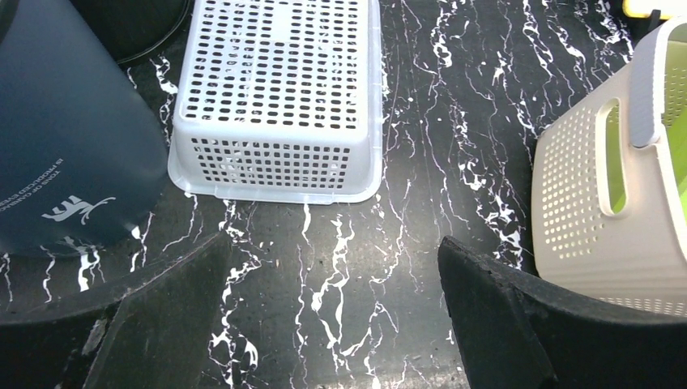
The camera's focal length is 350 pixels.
The cream basket seen at [583, 203] is at a depth of 36.7 cm.
In camera coordinates, the white basket seen at [284, 81] has a depth of 36.2 cm.
The distance from the camera to point [354, 70] comes out to 37.4 cm.
In this image, the depth of the dark blue bin seen at [74, 138] is roughly 25.7 cm.
Of point [126, 372] and point [423, 247], the one in front from the camera's view is point [126, 372].
Between point [287, 321] and point [661, 254], the one that lies farther from the camera is point [287, 321].
The camera is separated from point [74, 315] by 6.2 cm.
